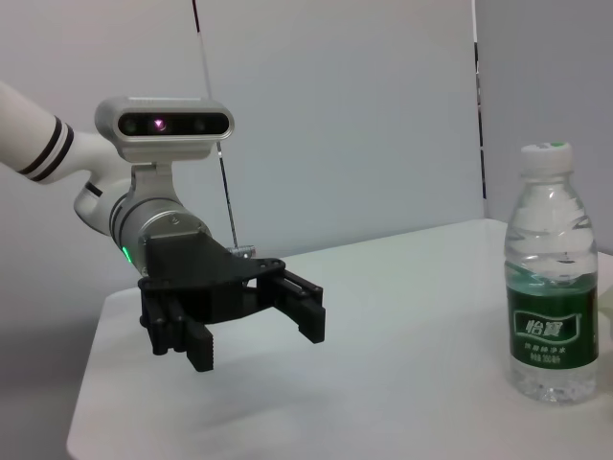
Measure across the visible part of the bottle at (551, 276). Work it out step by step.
Physical size ≈ 18.3 cm
Edge pixels: (548, 143), (554, 402)
Size in pixels = √((554 − 548)² + (402 − 143)²) = 259 px
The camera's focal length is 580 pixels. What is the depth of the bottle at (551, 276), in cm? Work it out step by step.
Depth = focal length × physical size ÷ size in pixels = 580 × 18.3 ÷ 259 = 41.0 cm
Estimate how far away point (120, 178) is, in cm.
50.0
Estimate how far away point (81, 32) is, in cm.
76.4
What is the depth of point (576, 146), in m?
0.725
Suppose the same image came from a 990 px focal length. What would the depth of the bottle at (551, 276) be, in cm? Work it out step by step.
Depth = focal length × physical size ÷ size in pixels = 990 × 18.3 ÷ 259 = 69.9 cm
